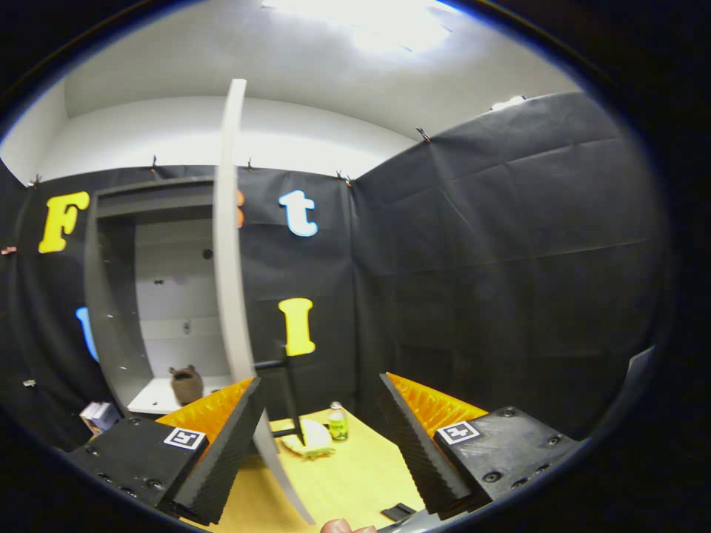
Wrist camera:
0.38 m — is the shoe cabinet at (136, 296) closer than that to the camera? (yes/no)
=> no
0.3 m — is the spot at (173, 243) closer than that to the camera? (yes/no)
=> no
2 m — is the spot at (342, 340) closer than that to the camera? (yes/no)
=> yes
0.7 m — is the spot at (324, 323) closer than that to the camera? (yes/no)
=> no
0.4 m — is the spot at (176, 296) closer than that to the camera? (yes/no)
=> no
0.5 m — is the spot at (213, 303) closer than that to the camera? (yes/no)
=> no
